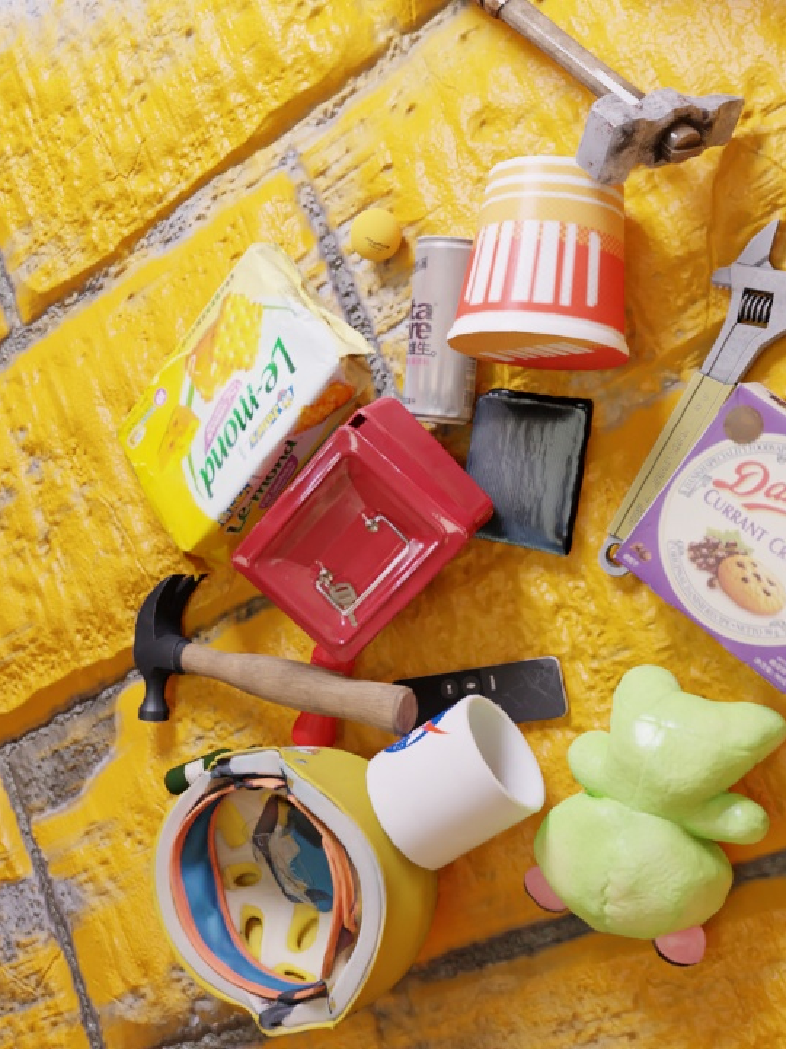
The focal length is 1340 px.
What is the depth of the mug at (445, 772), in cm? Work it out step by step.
Edges: (380, 826), (527, 741)
True span across the line of sight ≈ 12.2 cm
Apparent span = √((527 − 380)² + (826 − 741)²) = 170 px
Depth = focal length × true span ÷ apparent span = 1340 × 12.2 ÷ 170 = 96.2 cm
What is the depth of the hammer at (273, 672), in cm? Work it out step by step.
Edges: (141, 674), (412, 690)
True span across the line of sight ≈ 21.7 cm
Apparent span = √((412 − 141)² + (690 − 674)²) = 271 px
Depth = focal length × true span ÷ apparent span = 1340 × 21.7 ÷ 271 = 107.3 cm
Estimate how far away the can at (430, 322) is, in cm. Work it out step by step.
Edges: (449, 236), (436, 423)
True span across the line of sight ≈ 14.0 cm
Apparent span = √((449 − 436)² + (423 − 236)²) = 187 px
Depth = focal length × true span ÷ apparent span = 1340 × 14.0 ÷ 187 = 100.3 cm
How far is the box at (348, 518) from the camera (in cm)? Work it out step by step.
Edges: (439, 441), (281, 610)
True span across the line of sight ≈ 17.1 cm
Apparent span = √((439 − 281)² + (610 − 441)²) = 231 px
Depth = focal length × true span ÷ apparent span = 1340 × 17.1 ÷ 231 = 99.2 cm
